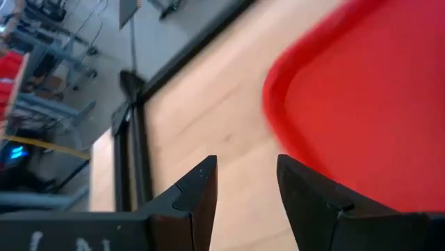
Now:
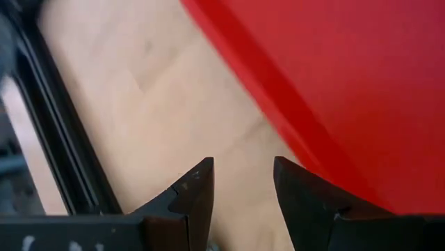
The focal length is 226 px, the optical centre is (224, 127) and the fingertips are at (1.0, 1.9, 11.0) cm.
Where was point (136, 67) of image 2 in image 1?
[214, 149]
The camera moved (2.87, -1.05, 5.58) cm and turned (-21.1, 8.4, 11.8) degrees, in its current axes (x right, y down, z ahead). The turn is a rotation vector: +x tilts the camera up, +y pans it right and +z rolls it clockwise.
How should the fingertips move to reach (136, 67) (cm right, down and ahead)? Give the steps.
In image 1: (214, 149)
Lens distortion: small
Without the rotation = (214, 149) rotated by (21.1, -8.4, -11.8) degrees = (175, 70)
Shift in x = 175 - 136 = 39 px
Pixels from centre = 175 - 224 = -49 px
Depth = (focal length * move right - pixels from centre * move ahead) / shift = (226 * 2.87 - (-49) * 5.58) / 39 = (648.62 - (-273.42)) / 39 = 922.04 / 39 = 23.6 cm
Right of the camera = (x - centre x) * depth / focal length = (136 - 224) * 23.6 / 226 = -9.2 cm
Down from the camera = (y - centre y) * depth / focal length = (67 - 127) * 23.6 / 226 = -6.3 cm
From the fingertips = (right, down, depth) - fingertips = (-9.2, -6.3, 23.6) - (1.0, 1.9, 11.0) = (-10.2, -8.2, 12.6) cm
Between the fingers? no
